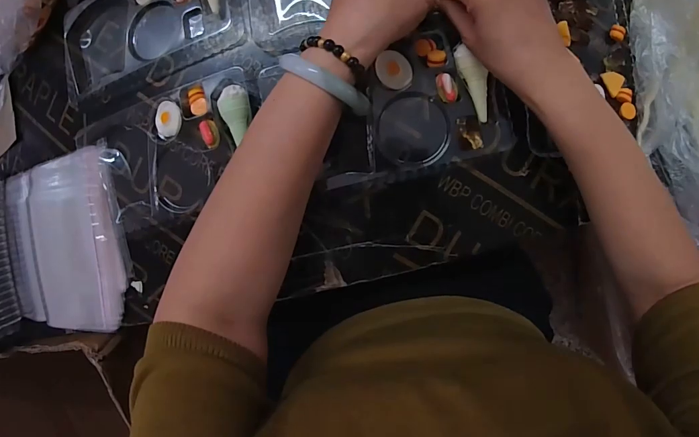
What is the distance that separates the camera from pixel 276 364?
46.9 cm

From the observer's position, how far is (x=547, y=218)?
0.343 metres

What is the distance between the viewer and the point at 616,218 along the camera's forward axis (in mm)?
260

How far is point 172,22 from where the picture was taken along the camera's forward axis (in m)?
0.349

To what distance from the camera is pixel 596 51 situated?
1.049ft

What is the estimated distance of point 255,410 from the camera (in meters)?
0.235

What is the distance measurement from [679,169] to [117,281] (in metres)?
0.592

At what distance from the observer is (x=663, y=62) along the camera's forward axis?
26.6 centimetres

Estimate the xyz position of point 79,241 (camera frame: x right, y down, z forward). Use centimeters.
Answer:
(-29.1, 2.6, 37.2)

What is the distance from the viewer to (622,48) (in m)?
0.313

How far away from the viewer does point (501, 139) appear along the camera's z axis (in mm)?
338

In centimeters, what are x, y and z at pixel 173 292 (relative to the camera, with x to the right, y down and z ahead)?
(-12.1, 5.0, 25.9)

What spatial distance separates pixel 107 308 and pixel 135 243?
0.083m

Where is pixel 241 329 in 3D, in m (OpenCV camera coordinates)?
(-0.073, 0.074, 0.263)
